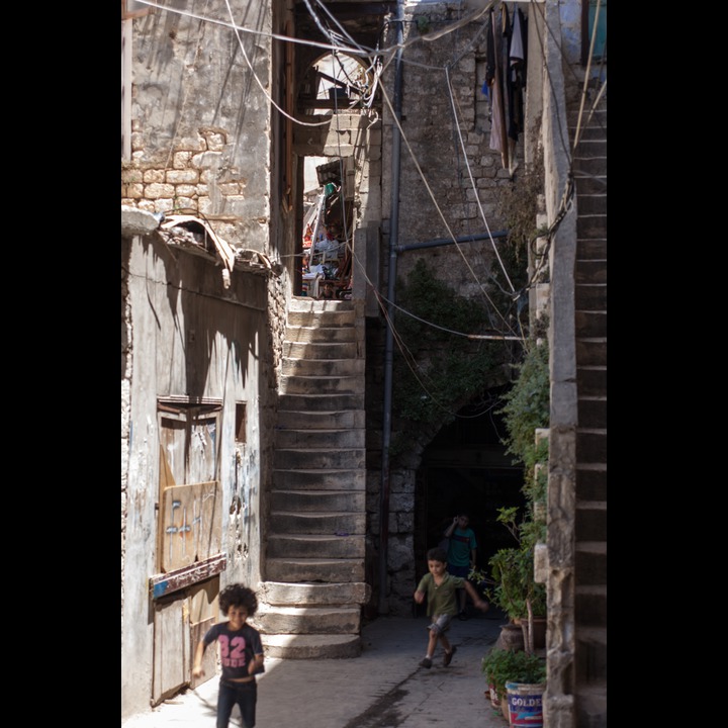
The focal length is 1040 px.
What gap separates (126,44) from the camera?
9648mm

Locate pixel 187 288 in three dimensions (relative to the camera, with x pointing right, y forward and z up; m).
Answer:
(-1.53, 9.00, 0.65)

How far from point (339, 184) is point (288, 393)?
27.3 feet

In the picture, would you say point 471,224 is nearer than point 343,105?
Yes

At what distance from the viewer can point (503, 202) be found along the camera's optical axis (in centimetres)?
1009

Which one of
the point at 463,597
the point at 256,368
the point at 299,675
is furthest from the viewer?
the point at 463,597

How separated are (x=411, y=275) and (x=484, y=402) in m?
2.21

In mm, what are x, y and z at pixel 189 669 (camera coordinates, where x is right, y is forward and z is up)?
(-1458, 8656, -2557)

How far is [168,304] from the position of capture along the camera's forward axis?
8461 mm

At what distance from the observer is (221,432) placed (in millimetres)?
9992

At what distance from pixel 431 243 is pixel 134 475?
803 centimetres

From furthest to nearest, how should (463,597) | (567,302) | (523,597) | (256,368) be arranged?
(463,597)
(256,368)
(523,597)
(567,302)

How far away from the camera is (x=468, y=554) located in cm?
1411

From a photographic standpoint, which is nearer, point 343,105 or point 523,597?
point 523,597

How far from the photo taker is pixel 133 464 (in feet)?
24.7

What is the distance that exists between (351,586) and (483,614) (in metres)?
4.07

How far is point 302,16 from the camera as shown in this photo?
15297mm

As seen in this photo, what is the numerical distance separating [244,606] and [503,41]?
716cm

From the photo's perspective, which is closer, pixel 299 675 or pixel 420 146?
pixel 299 675

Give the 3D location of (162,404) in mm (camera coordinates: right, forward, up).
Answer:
(-1601, 8219, -325)

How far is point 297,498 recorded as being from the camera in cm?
1188

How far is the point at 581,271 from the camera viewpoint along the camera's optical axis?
26.4 feet

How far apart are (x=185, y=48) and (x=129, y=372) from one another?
17.9 feet
